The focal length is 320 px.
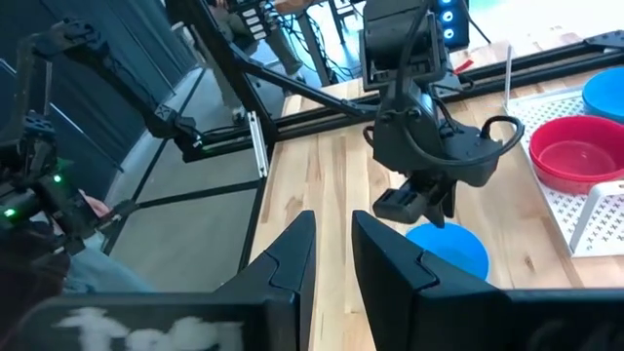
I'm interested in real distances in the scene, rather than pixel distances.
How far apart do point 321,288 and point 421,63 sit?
367 millimetres

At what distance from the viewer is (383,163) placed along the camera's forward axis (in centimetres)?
30.6

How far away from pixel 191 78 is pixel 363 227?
3.781m

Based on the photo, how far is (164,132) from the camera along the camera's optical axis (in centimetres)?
76.7

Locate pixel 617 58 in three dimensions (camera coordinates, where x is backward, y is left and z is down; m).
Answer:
(-0.575, -0.562, -0.209)

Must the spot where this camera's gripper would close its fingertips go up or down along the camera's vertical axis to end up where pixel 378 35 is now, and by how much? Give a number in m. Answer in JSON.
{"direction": "up", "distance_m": 0.153}

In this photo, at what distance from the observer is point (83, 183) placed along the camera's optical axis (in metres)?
2.370

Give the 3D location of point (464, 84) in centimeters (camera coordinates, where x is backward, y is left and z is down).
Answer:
(-67.9, -33.3, -19.2)

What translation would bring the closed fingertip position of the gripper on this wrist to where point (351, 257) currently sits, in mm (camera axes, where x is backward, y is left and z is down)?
(-417, -59, 121)

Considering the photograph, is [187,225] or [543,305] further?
[187,225]

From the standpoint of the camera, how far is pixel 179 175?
2.369 metres

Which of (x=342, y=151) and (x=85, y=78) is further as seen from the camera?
(x=85, y=78)

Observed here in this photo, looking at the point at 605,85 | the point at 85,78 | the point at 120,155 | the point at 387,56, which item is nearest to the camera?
the point at 387,56

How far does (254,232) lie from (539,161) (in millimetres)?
497

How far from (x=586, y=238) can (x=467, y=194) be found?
159mm

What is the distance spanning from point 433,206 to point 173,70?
11.628 ft

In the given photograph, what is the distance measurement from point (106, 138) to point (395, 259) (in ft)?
9.932

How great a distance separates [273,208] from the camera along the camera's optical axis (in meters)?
0.662

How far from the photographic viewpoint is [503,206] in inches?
19.25

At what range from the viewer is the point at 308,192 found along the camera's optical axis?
2.152 feet

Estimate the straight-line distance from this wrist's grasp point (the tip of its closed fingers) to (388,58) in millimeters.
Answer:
255

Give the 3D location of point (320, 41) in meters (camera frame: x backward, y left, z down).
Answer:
(-1.879, -0.063, -0.783)

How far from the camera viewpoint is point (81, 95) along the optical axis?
239.9 cm

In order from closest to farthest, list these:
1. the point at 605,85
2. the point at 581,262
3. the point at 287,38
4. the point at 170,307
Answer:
the point at 170,307 < the point at 581,262 < the point at 605,85 < the point at 287,38

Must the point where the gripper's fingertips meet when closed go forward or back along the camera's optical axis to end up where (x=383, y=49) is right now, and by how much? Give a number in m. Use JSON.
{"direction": "forward", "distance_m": 0.201}

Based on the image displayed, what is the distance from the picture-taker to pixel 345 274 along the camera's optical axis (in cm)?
51.1

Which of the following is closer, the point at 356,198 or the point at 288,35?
the point at 356,198
